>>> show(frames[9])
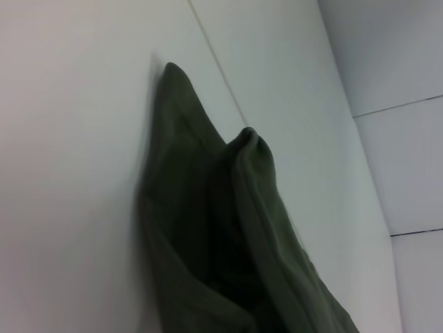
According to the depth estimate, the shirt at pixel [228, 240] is 23.5 cm from the camera.
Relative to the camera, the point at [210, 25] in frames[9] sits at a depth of 31.9 cm.
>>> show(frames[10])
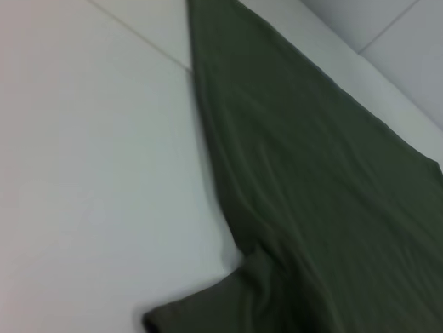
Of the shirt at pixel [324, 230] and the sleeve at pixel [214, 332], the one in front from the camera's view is the sleeve.
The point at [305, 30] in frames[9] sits 65.6 cm from the camera.
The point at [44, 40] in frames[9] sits 16.4 cm from the camera.
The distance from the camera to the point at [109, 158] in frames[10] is 26.3 cm.
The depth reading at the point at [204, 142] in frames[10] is 34.8 cm.
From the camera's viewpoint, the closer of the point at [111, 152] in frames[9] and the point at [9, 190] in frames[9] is the point at [9, 190] in frames[9].
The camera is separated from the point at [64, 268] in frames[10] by 19.7 cm.
